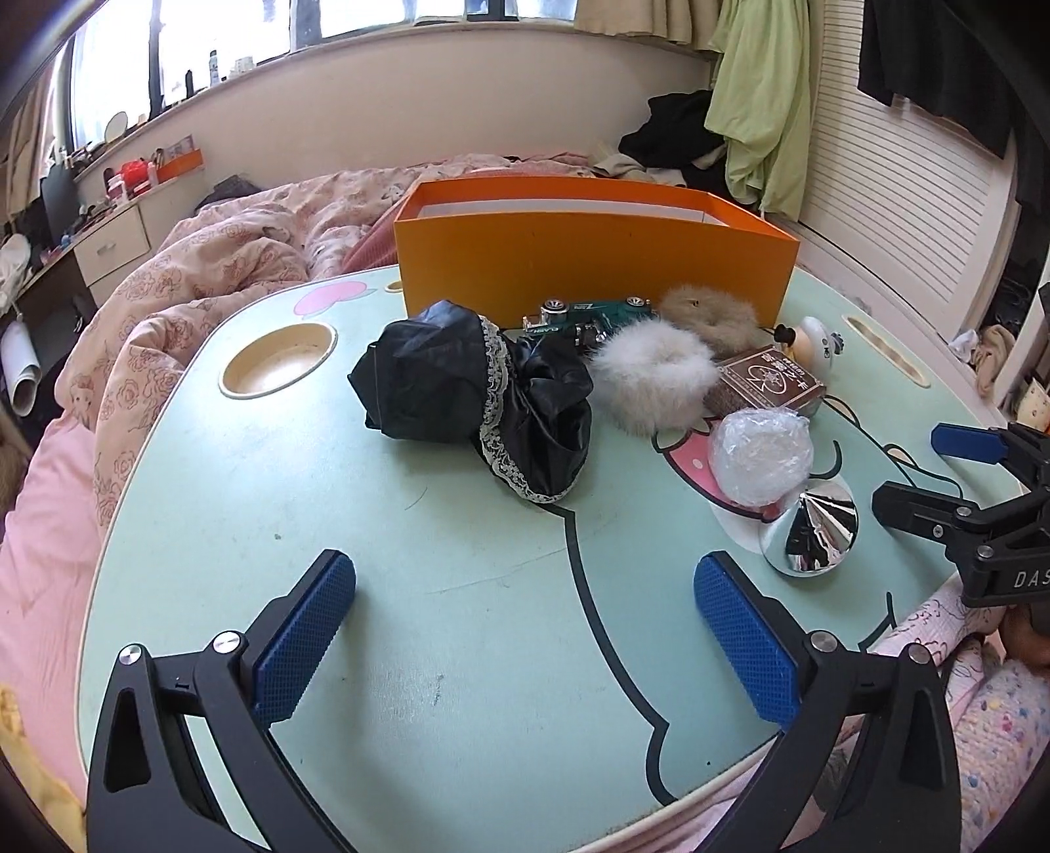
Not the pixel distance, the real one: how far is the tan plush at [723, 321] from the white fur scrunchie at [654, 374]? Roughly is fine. Somewhere around 7 cm.
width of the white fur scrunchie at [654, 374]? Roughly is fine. Maybe 5 cm.
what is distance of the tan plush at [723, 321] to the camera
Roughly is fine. 18 cm from the camera.
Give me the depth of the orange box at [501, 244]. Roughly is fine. Estimated at 18 cm.
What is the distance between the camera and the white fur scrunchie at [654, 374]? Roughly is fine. 14 cm, roughly.
